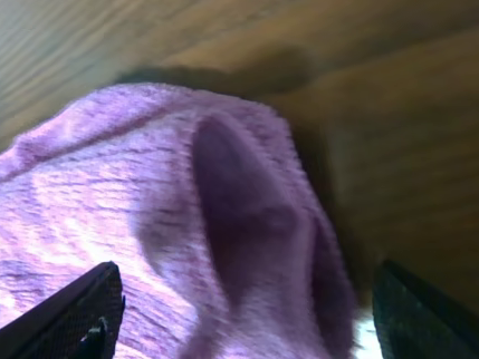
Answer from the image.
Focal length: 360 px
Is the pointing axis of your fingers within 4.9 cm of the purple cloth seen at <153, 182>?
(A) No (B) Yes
B
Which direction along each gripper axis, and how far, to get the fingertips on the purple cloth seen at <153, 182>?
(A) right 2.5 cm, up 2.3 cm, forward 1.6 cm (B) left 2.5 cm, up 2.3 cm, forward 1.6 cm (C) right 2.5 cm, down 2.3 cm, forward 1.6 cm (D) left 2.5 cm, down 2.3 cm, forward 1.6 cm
B
